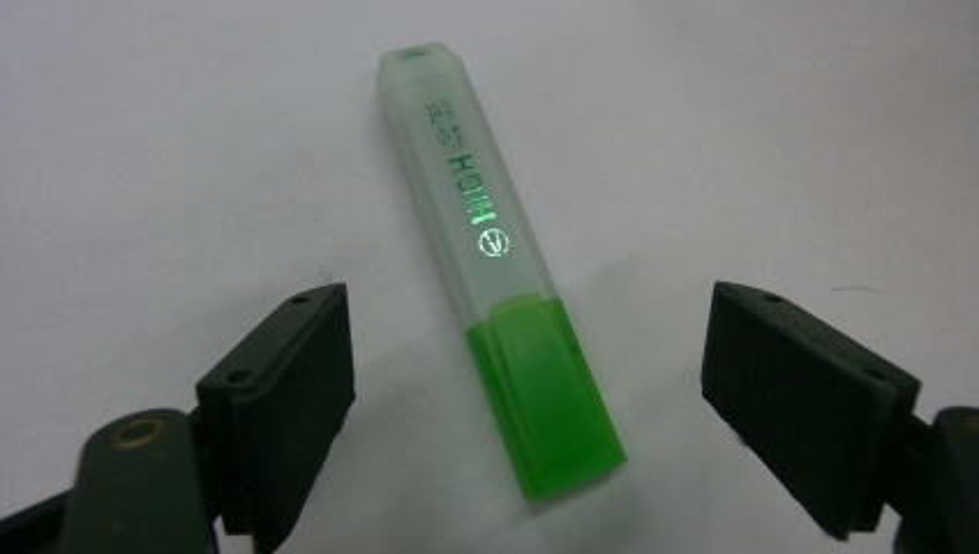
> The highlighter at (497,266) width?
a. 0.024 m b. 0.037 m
a
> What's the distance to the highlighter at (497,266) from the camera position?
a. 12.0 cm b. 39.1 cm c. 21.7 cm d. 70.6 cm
a
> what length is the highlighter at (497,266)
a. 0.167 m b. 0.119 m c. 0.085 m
b
